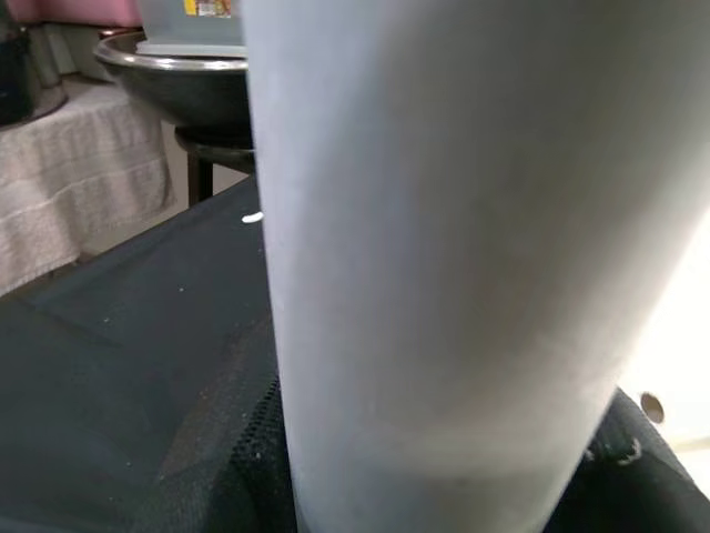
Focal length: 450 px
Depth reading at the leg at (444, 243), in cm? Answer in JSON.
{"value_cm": 4.3}
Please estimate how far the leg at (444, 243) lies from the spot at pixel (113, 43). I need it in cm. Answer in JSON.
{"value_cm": 70.4}
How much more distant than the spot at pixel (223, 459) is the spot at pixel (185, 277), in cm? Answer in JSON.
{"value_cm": 25.5}
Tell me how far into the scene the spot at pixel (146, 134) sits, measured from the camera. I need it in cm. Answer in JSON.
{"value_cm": 76.7}
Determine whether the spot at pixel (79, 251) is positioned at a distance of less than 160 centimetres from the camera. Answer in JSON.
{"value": true}
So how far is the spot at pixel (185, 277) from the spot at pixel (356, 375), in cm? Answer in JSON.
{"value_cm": 28.5}
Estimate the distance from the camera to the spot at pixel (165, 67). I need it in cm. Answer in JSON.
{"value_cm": 51.9}
